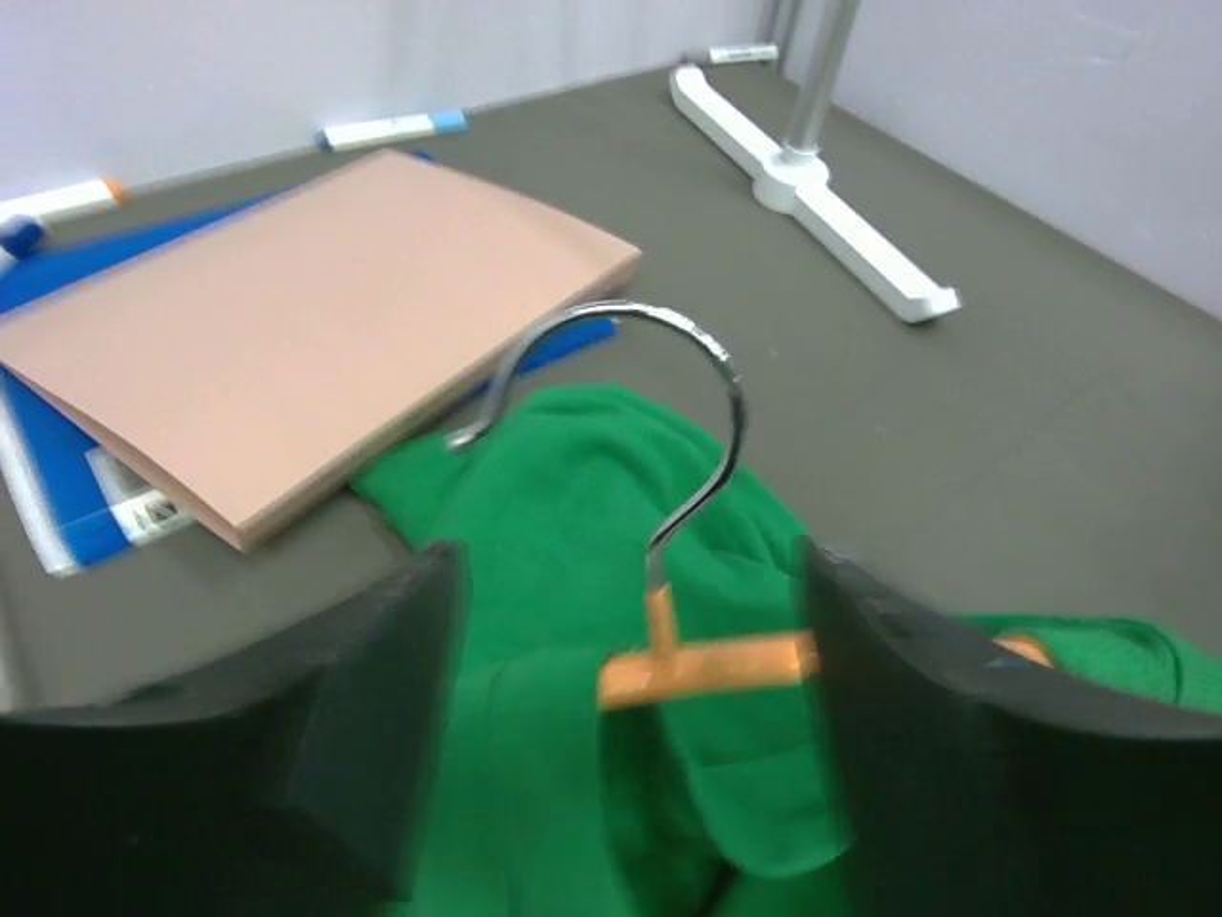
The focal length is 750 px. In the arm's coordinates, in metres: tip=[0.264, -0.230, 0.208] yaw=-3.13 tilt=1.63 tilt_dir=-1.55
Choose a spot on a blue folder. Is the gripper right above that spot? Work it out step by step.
Blue folder: at (86, 507)
Where the gripper would land: (577, 846)
Error right in the image ≈ -0.236 m
Error up in the image ≈ 0.129 m
Image right, in the arm's axes = (cos(yaw), sin(yaw)) = (cos(-3.13), sin(-3.13)) = (-1.000, -0.012)
Image up, in the arm's axes = (-sin(yaw), cos(yaw)) = (0.012, -1.000)
Move = error right · image right + error up · image up = -0.236 · (-1.000, -0.012) + 0.129 · (0.012, -1.000) = (0.238, -0.126) m
Target = tip + move = (0.264, -0.230) + (0.238, -0.126) = (0.502, -0.356) m
Distance to move = √(0.238² + (-0.126)²) = 0.269 m
Lined up (within 0.02 m)? 0.269 ≥ 0.02, so no
